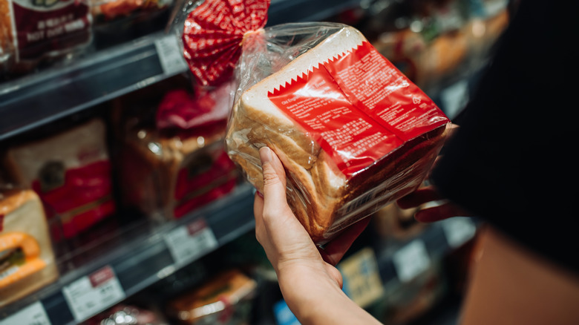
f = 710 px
[INFO] width (the bag of bread on lower shelf located at (174, 150)): 13.0 cm
[INFO] estimated width of the red package label located at (358, 107): 11.2 cm
[INFO] true length of the shelf price tag located at (93, 293): 5.7 cm
[INFO] spatial distance the red package label located at (358, 107) to the plastic wrapped product located at (333, 126): 3.9 cm
[INFO] straight-line distance the bag of bread on lower shelf located at (174, 150) to the shelf price tag located at (93, 293): 17.8 cm
